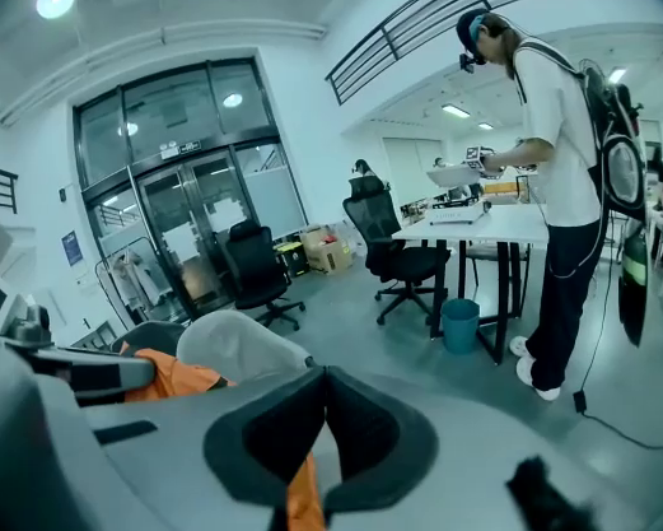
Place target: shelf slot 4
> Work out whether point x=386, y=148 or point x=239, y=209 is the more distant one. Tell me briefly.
I'd go with point x=386, y=148.
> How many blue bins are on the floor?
One blue bin
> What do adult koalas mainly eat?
Eucalyptus leaves
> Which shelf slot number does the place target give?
Slot 4
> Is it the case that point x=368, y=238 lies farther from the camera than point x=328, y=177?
no
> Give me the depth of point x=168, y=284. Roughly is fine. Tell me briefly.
The depth is 2.5 m.
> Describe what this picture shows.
A wide-angle view of a bright indoor workspace shows a person in a white top and dark cap working at a white table, with black office chairs, glass doors and a dark gripper in the foreground.
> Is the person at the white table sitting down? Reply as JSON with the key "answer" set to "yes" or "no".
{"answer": "no"}
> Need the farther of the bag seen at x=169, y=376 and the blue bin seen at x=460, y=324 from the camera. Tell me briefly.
That's the blue bin.
